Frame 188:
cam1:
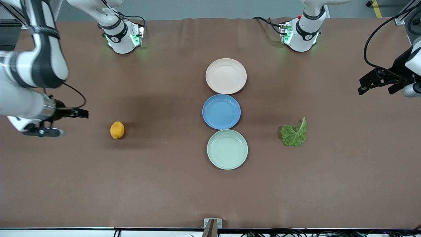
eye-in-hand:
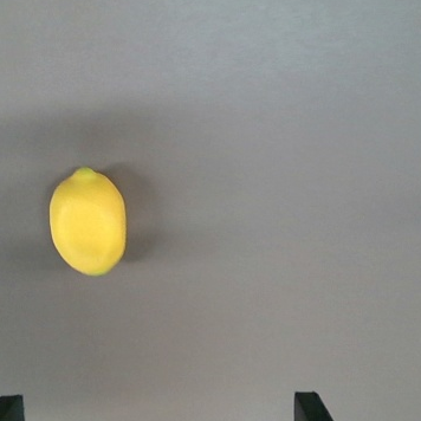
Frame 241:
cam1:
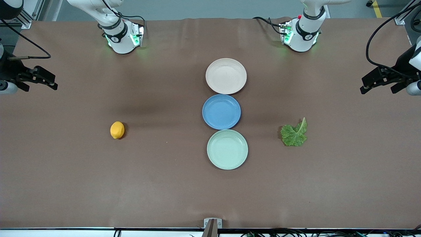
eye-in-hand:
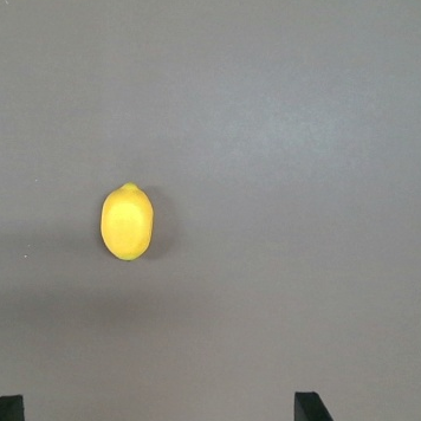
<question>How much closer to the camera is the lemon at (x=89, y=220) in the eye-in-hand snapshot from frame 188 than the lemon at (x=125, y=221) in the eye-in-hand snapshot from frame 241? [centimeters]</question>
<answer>16.7 cm</answer>
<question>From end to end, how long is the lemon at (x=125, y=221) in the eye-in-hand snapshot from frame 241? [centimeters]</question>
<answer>9.1 cm</answer>
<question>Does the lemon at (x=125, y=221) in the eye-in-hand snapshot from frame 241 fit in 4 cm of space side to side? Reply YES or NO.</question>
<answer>NO</answer>
